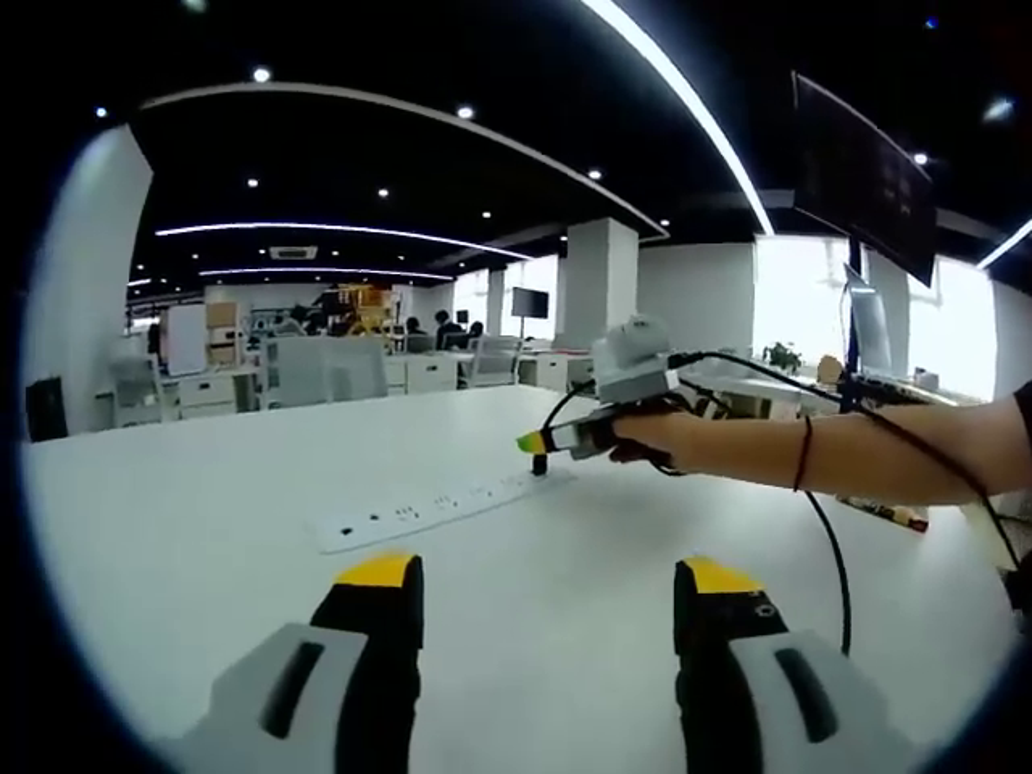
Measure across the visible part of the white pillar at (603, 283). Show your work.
Physical size ~ 93.9 cm
Opposite edges: (564, 282), (635, 284)
Size in pixels = sqrt((635 - 564)**2 + (284 - 282)**2) = 71 px
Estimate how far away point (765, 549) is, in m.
0.229
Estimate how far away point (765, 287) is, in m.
3.600
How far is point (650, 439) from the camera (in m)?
0.287
